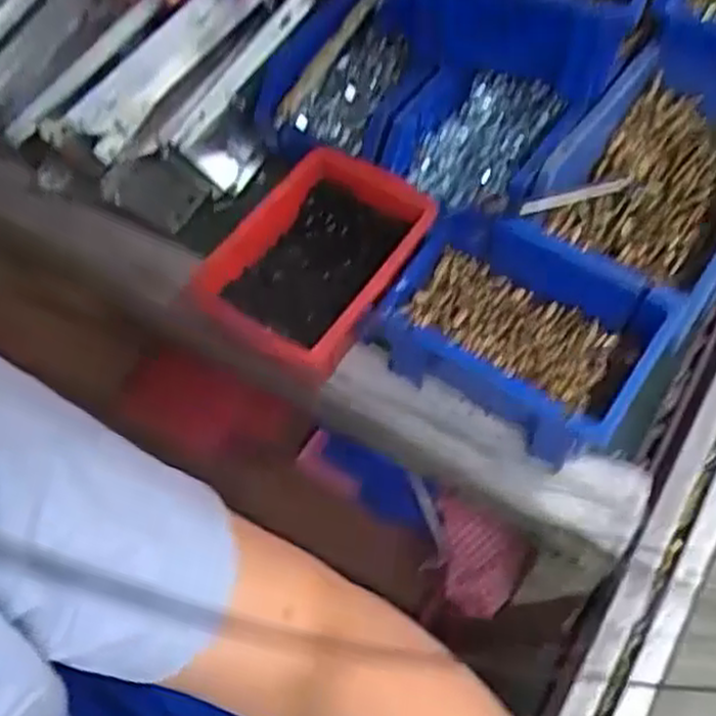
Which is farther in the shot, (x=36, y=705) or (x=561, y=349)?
(x=561, y=349)

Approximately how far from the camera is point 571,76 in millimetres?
575

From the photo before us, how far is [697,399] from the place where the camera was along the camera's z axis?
0.509 meters

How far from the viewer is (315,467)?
0.839 meters

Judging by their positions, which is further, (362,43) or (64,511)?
(362,43)

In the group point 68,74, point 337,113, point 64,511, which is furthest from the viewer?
point 68,74

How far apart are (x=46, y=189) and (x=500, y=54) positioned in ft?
1.124

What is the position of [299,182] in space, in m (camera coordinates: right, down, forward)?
(-0.040, -0.120, 0.546)

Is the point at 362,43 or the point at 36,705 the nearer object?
the point at 36,705

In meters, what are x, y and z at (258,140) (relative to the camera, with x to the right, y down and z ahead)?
(-0.075, -0.164, 0.601)

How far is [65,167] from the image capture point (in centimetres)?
58.2

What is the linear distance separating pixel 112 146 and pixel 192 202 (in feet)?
0.219

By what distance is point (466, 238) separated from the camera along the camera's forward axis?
1.624 ft

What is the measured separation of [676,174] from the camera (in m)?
0.536

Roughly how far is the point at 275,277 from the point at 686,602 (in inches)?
12.30

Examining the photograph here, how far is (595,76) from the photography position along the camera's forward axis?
0.560 metres

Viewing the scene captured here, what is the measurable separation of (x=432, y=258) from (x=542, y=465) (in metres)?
0.147

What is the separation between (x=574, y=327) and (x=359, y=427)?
149 mm

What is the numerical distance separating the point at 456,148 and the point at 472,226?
0.107 m

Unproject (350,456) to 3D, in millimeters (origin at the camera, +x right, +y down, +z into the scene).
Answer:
(-7, 86, 694)

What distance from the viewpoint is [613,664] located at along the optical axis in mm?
445

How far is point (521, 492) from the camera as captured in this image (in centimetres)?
46.9

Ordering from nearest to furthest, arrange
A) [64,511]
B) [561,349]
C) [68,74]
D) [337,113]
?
[64,511], [561,349], [337,113], [68,74]
